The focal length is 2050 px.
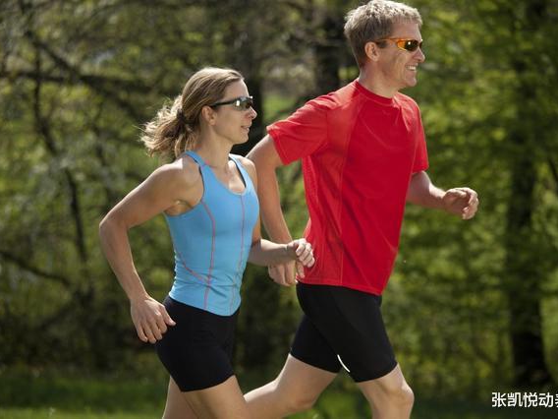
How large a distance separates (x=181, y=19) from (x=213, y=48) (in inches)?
25.6

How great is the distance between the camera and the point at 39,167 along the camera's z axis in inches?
812

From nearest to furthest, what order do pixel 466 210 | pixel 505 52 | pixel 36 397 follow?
pixel 466 210 < pixel 36 397 < pixel 505 52

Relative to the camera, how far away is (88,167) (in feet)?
70.6

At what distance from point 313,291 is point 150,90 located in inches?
537

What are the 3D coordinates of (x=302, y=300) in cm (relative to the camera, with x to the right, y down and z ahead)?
(10, 39, 870)

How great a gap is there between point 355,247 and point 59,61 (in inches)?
525

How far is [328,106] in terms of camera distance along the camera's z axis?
8476 mm

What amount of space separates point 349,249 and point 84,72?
47.2ft

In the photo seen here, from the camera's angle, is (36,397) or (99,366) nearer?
(36,397)

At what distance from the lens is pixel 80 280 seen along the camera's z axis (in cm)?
2217

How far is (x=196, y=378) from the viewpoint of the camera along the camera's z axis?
739 cm

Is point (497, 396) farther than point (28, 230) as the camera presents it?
No

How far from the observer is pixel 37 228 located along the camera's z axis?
20876 millimetres

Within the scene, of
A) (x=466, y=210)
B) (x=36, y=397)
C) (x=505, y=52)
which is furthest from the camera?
(x=505, y=52)

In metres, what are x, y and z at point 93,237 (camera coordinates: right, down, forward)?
(-2.08, 0.31, 23.02)

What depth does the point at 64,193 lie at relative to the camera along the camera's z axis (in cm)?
2178

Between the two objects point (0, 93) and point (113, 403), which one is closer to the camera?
point (113, 403)

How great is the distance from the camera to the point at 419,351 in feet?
79.0

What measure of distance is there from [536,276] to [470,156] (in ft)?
4.58

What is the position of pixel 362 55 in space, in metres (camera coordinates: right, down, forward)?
(0.36, -0.66, 8.85)

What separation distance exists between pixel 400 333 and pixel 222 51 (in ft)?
15.1

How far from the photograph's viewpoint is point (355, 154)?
8.43m
